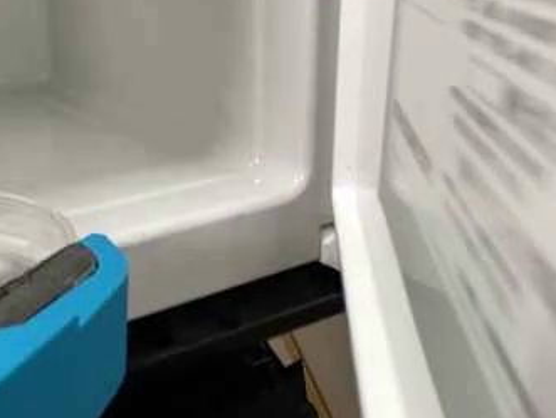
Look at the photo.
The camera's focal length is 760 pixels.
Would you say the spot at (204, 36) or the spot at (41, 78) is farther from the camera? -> the spot at (41, 78)
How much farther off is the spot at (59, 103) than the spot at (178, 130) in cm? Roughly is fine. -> about 8 cm
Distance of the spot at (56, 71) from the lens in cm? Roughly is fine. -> about 46 cm
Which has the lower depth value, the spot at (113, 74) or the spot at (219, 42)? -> the spot at (219, 42)
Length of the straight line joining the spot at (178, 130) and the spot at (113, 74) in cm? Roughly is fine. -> about 7 cm
